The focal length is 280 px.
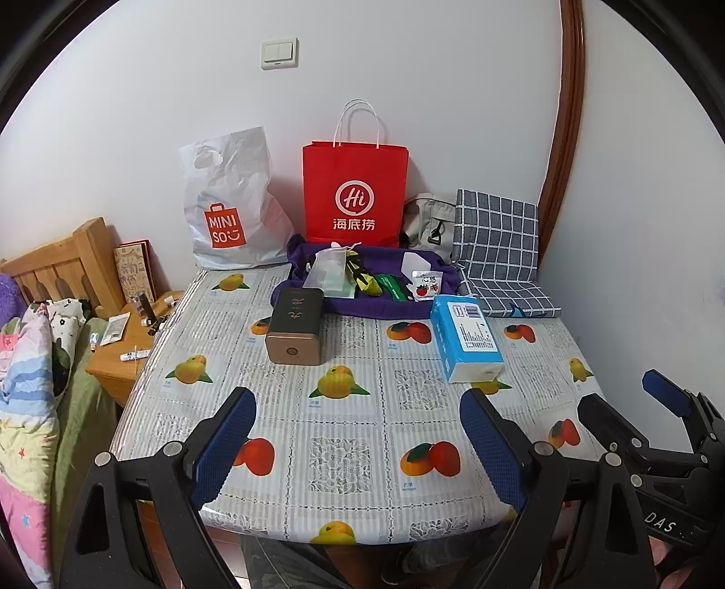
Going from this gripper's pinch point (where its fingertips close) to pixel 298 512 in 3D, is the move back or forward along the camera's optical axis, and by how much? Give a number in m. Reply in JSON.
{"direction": "forward", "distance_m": 0.134}

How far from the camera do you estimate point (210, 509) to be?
0.25 m

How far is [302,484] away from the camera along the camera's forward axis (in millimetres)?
293

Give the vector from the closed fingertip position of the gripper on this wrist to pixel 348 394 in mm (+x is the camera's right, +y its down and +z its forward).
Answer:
(-14, 82, 269)

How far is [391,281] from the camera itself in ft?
1.97

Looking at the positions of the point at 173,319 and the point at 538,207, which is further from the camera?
the point at 538,207

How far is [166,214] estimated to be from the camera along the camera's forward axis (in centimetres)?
66.2

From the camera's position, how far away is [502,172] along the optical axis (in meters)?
0.66

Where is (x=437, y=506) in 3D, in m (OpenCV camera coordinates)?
(0.097, 0.236, 0.276)

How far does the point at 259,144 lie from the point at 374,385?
1.580 ft

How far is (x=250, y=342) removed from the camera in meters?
0.46

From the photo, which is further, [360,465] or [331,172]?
[331,172]

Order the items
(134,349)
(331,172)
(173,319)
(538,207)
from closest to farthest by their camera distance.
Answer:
1. (173,319)
2. (331,172)
3. (134,349)
4. (538,207)

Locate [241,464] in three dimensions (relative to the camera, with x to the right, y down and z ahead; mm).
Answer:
(-151, 193, 301)

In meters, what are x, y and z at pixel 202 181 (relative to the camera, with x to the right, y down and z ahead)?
(-0.309, -0.264, 0.445)

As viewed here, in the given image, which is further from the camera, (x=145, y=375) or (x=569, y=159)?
(x=569, y=159)

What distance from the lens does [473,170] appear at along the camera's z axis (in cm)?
65.5

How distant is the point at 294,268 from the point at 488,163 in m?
0.60

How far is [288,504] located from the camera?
0.27 metres

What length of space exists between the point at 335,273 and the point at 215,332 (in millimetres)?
257

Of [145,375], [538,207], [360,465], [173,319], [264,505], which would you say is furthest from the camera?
[538,207]

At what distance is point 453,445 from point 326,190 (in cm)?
54.8

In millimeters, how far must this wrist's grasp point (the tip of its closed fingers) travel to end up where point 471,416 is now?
55

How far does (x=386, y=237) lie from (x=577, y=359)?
1.741 feet

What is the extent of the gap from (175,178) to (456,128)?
0.79 metres

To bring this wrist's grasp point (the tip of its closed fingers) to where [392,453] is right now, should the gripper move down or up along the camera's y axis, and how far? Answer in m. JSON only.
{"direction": "down", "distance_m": 0.147}

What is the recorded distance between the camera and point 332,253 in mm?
560
